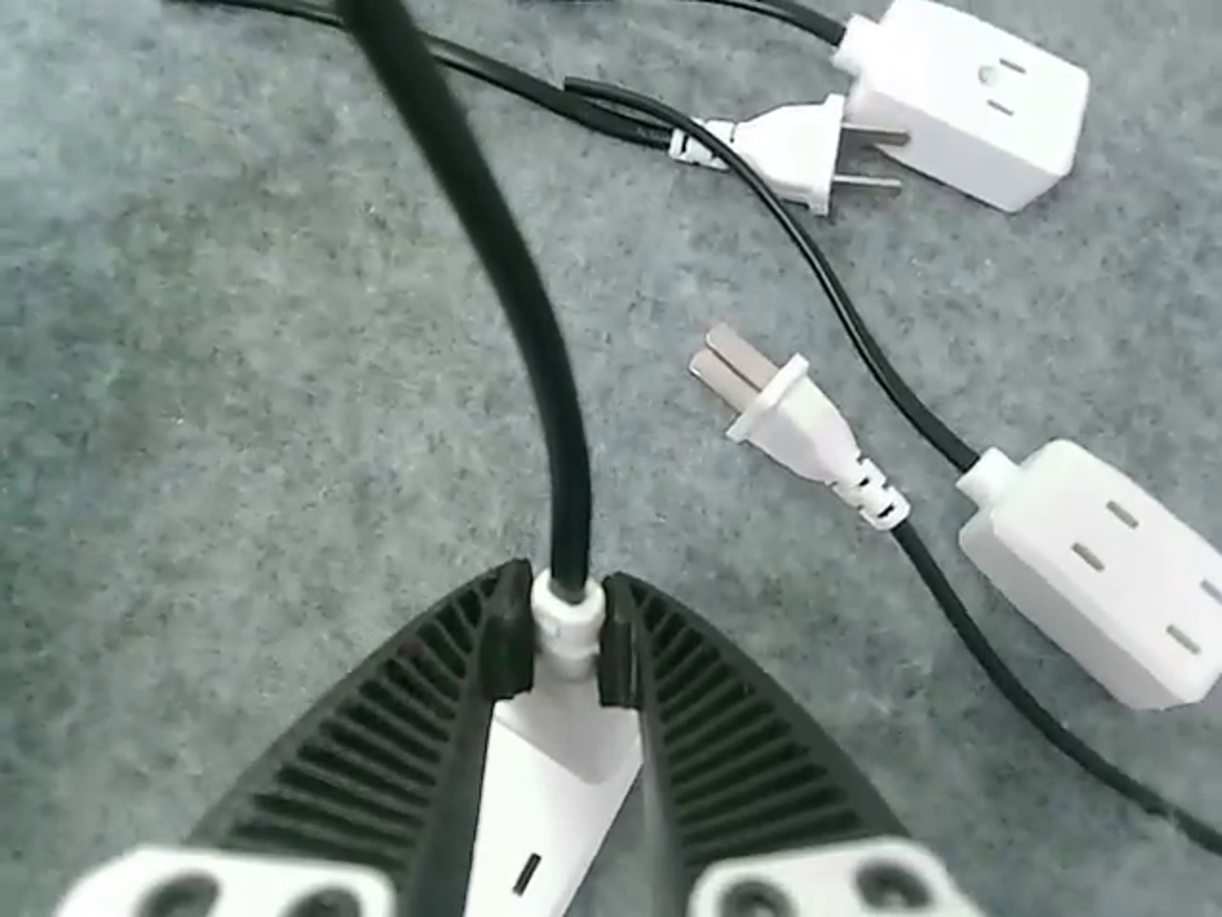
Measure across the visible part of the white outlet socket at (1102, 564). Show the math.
Physical span: about 3.2 cm
Opposite edges: (1042, 632), (1158, 503)
Apparent span = sqrt((1158 - 1042)^2 + (632 - 503)^2) = 173 px
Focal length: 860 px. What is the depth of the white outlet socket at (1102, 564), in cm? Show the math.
Depth = focal length * physical span / apparent span = 860 * 3.2 / 173 = 15.9 cm
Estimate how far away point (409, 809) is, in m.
0.085
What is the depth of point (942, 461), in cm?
18.2
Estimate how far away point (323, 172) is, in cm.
19.1
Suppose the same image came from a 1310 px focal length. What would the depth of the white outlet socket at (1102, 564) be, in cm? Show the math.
Depth = focal length * physical span / apparent span = 1310 * 3.2 / 173 = 24.2 cm
